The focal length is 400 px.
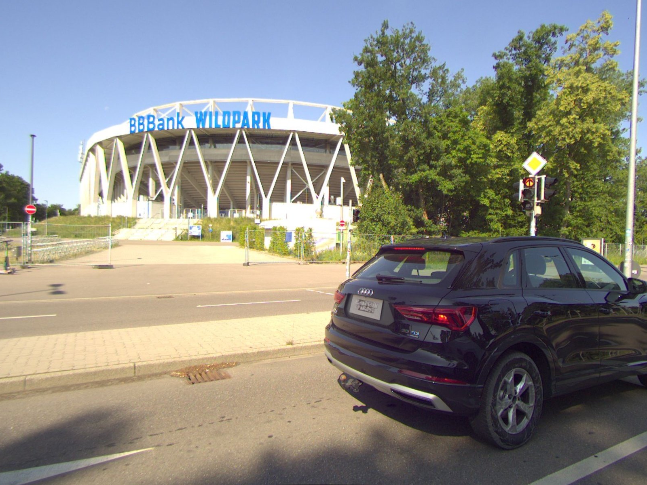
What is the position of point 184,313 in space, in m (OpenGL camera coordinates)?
(-2.98, -1.46, -8.51)

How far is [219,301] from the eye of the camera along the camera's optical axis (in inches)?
408

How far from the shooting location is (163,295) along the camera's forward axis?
11.8m

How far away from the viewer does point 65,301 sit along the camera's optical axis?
1019 centimetres

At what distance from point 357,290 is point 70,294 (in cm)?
1127

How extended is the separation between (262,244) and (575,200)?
35.1m

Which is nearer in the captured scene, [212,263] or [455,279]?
[455,279]

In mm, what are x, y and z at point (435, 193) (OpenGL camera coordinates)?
(9962, 4193, -35396)

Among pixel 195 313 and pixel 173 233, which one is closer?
pixel 195 313

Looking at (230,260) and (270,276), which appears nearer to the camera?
(270,276)

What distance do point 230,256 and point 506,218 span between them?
27.5 metres

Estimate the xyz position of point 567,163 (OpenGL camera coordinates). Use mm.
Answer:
(19378, 6053, -31708)

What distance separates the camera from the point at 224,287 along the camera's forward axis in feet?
44.9

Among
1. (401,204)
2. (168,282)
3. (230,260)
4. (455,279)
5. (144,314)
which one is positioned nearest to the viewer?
(455,279)

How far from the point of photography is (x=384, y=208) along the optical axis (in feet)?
99.5

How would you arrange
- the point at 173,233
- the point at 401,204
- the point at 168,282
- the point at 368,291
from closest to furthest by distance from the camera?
the point at 368,291 < the point at 168,282 < the point at 401,204 < the point at 173,233

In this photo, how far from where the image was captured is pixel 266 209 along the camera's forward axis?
76103 mm

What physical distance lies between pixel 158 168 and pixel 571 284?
84.2 meters

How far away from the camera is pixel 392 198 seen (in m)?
29.9

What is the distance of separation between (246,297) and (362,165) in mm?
37479

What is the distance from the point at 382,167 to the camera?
132 ft

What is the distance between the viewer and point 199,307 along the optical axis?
30.3 feet

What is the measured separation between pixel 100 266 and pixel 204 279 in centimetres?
670
